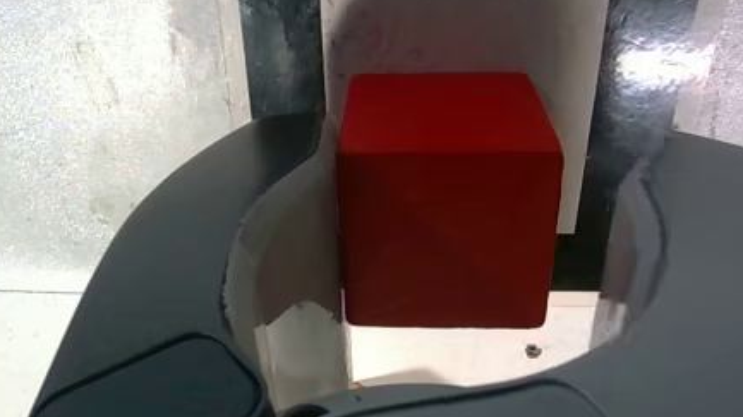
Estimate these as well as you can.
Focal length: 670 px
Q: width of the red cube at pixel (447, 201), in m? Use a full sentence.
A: The width of the red cube at pixel (447, 201) is 0.037 m.
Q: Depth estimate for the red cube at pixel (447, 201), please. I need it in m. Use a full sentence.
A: Seen from the camera, the red cube at pixel (447, 201) lies at a depth of 0.115 m.
